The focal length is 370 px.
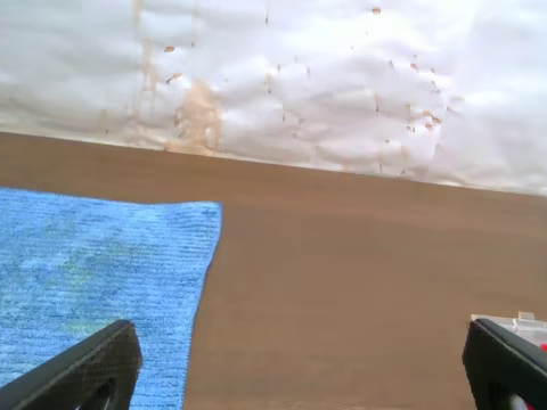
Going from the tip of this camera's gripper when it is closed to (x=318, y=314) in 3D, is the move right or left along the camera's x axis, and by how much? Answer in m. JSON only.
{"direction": "right", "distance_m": 0.037}

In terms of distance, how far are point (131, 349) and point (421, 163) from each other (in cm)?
60.7

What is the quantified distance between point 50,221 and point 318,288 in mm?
307

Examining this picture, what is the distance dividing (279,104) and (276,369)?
1.372ft

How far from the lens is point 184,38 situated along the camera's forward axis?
56.1 centimetres

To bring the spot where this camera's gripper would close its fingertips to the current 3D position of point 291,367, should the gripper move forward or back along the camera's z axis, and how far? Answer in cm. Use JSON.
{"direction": "forward", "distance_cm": 19.5}

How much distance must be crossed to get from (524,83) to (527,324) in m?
0.398

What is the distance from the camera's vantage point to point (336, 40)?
1.783ft

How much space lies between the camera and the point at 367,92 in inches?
22.54

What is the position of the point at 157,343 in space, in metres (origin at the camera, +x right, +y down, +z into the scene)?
(-0.092, 0.110, 0.298)

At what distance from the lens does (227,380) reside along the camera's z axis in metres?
0.276

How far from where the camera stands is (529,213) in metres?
0.572

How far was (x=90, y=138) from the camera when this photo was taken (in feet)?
2.098

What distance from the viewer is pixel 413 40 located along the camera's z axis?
21.16 inches

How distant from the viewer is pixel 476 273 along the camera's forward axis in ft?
1.379

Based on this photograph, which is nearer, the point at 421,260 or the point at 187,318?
the point at 187,318

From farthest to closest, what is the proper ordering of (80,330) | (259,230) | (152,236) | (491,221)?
(491,221) → (259,230) → (152,236) → (80,330)

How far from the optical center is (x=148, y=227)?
1.425ft

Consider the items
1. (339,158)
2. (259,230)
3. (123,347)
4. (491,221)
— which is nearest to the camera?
(123,347)

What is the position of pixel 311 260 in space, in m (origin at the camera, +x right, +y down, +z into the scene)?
(0.044, 0.062, 0.415)

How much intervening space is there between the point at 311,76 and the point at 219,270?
0.343 meters

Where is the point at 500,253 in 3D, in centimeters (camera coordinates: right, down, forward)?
(29.5, 6.3, 46.2)

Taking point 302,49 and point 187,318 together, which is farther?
point 302,49

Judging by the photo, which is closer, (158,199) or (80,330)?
(80,330)

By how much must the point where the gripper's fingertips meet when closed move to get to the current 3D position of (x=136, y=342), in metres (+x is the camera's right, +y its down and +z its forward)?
(-0.043, 0.001, 0.006)

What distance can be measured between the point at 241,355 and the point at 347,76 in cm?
43.8

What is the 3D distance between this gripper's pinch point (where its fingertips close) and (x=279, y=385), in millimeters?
207
